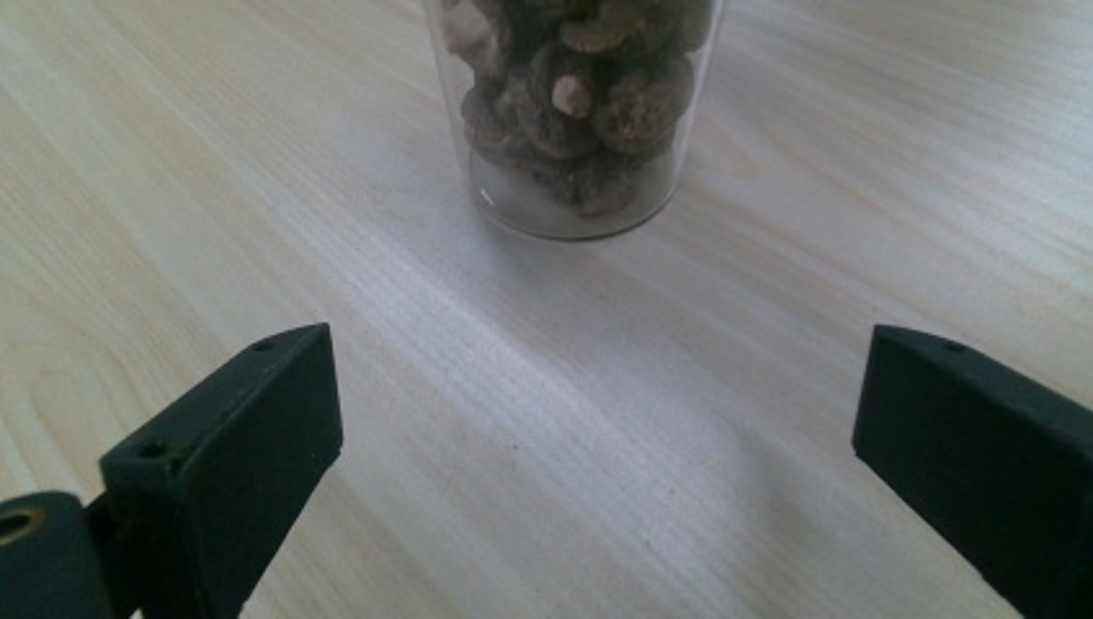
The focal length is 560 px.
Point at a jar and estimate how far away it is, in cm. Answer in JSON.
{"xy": [576, 73], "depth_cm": 10.9}
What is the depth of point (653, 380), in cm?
12.9
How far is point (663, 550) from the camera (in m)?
0.11
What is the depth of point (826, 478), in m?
0.12
